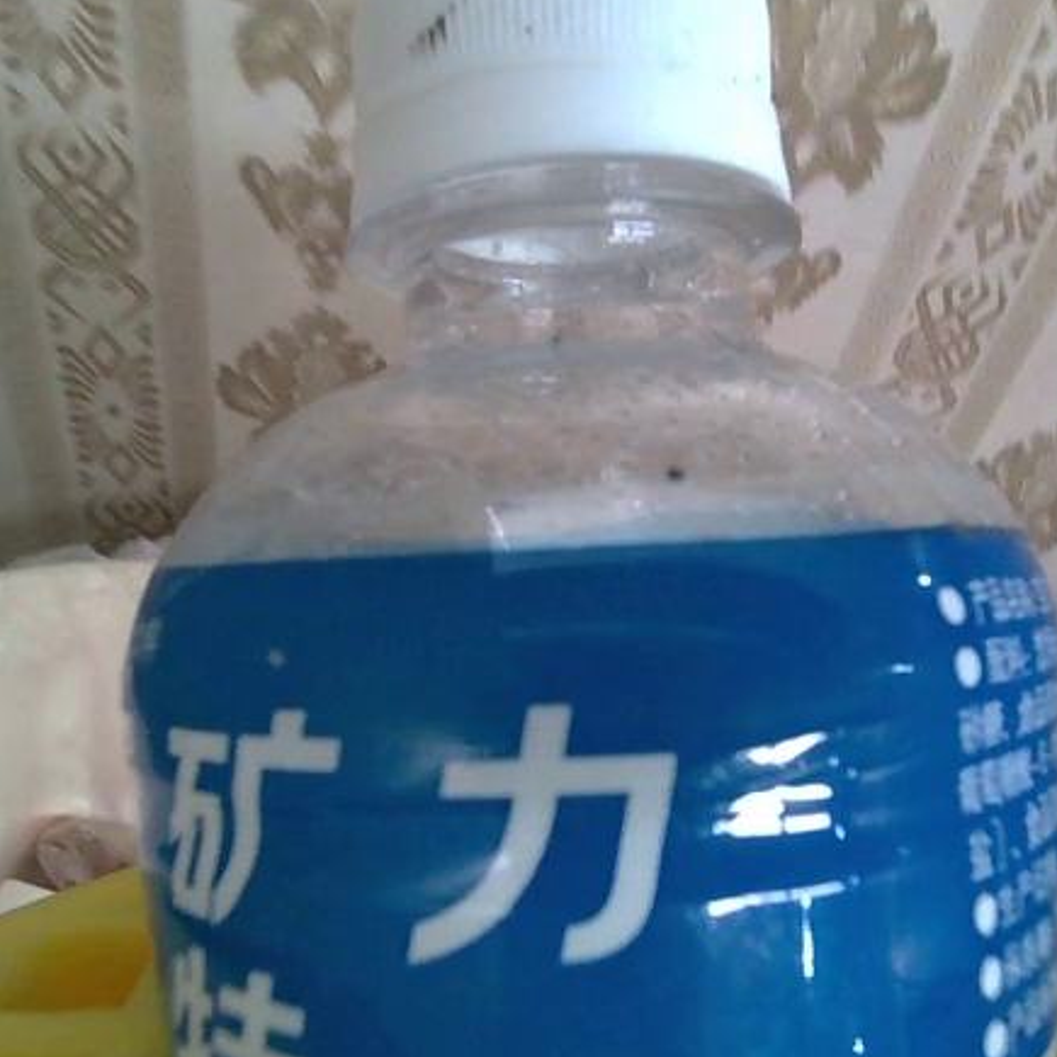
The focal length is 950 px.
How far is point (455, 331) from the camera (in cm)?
7.9
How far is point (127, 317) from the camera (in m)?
0.306
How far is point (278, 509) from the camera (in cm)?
6.5
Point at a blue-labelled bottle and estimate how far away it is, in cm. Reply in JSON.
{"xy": [598, 671], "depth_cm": 5.3}
